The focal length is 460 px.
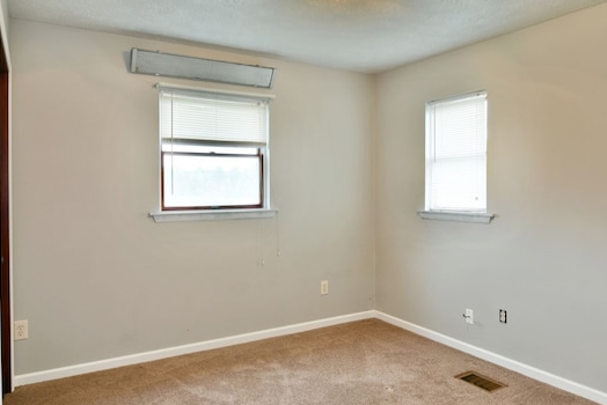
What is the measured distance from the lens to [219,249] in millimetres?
3729

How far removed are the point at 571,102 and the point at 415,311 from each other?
2155 millimetres

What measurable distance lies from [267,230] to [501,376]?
2.08m

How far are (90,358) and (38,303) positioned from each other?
0.53 metres

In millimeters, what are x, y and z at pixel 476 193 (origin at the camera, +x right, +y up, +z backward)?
(1344, 69, -3523)

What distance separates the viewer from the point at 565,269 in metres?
2.93

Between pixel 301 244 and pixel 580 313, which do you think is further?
pixel 301 244

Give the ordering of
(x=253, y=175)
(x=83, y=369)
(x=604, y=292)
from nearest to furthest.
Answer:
(x=604, y=292) → (x=83, y=369) → (x=253, y=175)

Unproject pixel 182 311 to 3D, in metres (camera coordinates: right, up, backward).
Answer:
(-0.94, -0.85, -3.59)

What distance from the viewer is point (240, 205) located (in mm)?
3850

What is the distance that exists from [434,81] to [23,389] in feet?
12.2

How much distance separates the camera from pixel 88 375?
3200 mm

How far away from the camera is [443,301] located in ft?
12.5

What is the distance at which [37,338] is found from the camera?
310 centimetres

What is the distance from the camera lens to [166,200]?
11.6 feet

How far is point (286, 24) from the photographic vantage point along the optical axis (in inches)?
120

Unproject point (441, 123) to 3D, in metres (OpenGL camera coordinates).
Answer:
(1.16, 0.67, -3.80)

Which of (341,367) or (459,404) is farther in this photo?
(341,367)

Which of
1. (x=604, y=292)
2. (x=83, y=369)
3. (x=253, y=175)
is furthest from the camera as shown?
(x=253, y=175)

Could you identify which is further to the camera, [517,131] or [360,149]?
[360,149]

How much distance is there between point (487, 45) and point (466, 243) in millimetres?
1513

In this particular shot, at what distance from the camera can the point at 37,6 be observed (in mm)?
2761

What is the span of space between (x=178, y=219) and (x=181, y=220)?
23 millimetres
